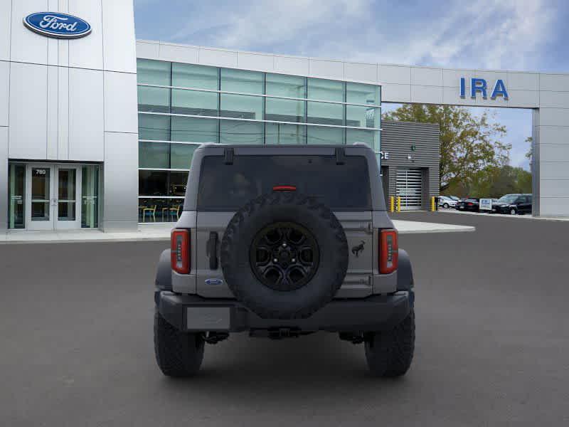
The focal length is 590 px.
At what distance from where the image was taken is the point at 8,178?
2261 cm

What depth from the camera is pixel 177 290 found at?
4.48m

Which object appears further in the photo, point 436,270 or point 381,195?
point 436,270

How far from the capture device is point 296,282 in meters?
4.14

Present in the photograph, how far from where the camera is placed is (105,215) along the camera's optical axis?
23.5 metres

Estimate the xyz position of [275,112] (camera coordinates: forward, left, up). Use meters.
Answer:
(29.70, 0.45, 5.08)

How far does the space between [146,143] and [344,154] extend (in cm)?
2309

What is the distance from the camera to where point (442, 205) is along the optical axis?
223 feet

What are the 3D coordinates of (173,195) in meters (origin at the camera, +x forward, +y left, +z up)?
(27.05, 5.12, 0.83)

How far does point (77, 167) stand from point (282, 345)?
2005 centimetres

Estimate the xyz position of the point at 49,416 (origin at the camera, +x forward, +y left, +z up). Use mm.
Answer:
(4027, 1610, -1391)

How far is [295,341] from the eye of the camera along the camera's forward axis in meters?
6.23

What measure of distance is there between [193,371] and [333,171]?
2022mm

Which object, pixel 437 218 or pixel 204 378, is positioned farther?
pixel 437 218

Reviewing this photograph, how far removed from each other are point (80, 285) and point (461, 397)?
7.29 m

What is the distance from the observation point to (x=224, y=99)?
28.6 meters

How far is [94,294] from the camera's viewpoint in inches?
354

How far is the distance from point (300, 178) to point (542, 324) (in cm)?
404

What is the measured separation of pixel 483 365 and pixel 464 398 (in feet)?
3.21

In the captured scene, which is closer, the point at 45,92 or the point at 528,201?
the point at 45,92

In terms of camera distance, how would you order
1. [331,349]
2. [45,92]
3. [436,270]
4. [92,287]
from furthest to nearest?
[45,92]
[436,270]
[92,287]
[331,349]

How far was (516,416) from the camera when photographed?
13.2 ft

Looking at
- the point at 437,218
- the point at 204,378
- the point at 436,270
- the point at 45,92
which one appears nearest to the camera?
the point at 204,378
